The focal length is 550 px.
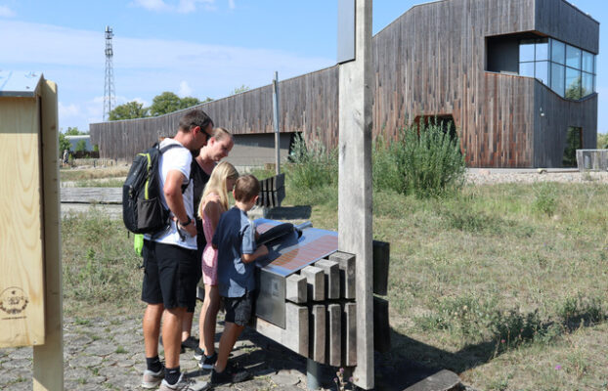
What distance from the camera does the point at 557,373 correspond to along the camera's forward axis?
3.71m

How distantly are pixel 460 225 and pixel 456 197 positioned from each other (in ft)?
10.4

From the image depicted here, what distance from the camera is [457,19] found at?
998 inches

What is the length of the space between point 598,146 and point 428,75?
2659 centimetres

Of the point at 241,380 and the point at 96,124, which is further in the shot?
the point at 96,124

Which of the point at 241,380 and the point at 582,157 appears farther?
the point at 582,157

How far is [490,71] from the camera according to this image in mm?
25359

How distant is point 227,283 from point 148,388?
2.83 ft

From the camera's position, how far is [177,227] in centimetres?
337

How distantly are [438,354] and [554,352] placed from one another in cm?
86

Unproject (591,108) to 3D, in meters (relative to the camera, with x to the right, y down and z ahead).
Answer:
(16.08, -4.89, 30.55)

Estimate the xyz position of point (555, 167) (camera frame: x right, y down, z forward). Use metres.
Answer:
(12.25, -1.36, 26.61)

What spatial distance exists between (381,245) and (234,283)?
100 cm

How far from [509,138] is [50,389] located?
24.6 meters

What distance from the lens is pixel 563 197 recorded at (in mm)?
12227

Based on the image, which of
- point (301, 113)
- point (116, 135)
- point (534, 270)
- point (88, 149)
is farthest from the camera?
point (88, 149)

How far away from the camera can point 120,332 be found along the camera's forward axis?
4746mm

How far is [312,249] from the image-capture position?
367 centimetres

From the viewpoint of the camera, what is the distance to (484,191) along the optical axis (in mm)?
14492

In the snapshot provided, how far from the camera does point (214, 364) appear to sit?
3820mm

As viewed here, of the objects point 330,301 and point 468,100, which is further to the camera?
point 468,100

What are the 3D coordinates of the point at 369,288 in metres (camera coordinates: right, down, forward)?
(0.39, 0.55, 3.21)

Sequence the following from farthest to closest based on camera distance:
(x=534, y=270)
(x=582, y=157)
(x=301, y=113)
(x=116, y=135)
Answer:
(x=116, y=135) → (x=301, y=113) → (x=582, y=157) → (x=534, y=270)
